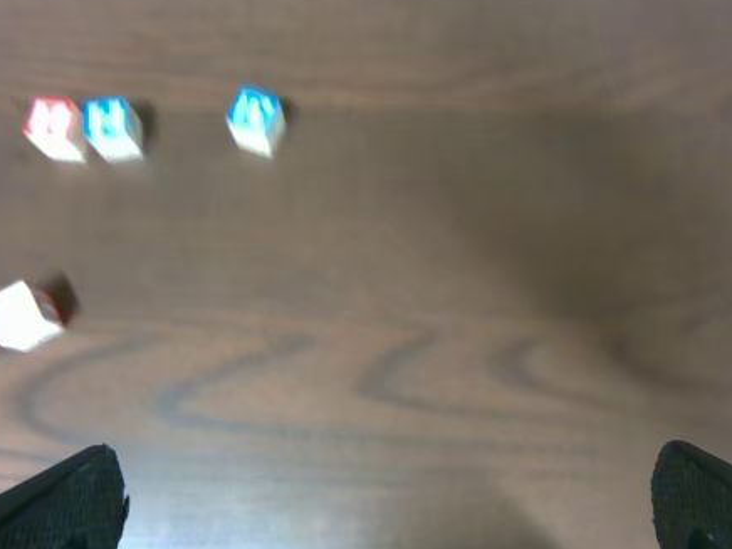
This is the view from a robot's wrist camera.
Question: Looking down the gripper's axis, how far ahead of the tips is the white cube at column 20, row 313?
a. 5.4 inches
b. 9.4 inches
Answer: b

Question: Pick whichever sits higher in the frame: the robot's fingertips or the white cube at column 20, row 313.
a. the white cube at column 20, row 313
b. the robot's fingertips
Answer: a

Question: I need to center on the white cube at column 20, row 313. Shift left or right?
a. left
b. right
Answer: a

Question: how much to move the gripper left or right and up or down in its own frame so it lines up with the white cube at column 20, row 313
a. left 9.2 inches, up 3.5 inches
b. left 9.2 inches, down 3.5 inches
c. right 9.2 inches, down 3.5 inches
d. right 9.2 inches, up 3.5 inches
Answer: b

